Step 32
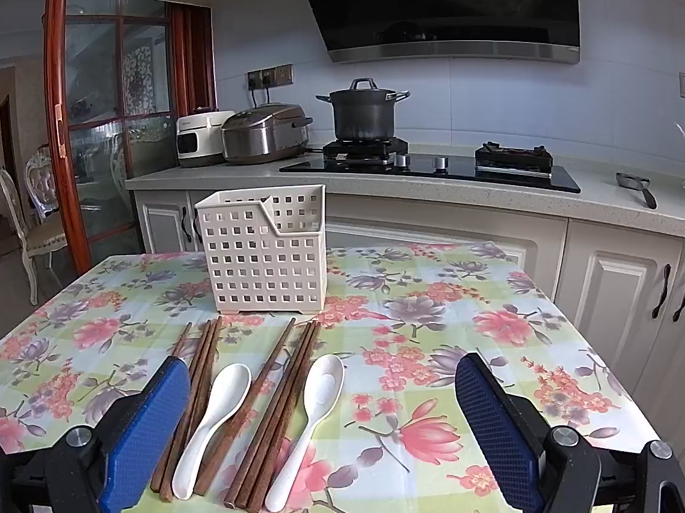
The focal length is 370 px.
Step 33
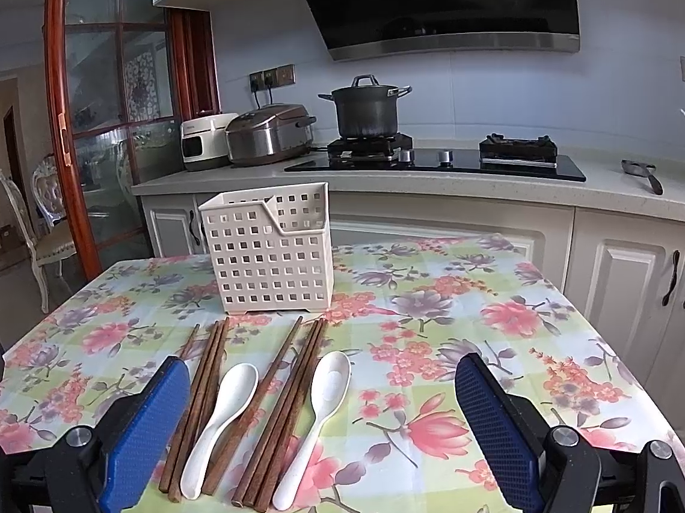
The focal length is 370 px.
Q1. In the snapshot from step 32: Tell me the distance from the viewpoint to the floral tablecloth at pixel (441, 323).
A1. Approximately 0.423 m

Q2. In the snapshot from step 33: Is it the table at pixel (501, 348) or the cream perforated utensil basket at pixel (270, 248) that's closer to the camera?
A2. The table

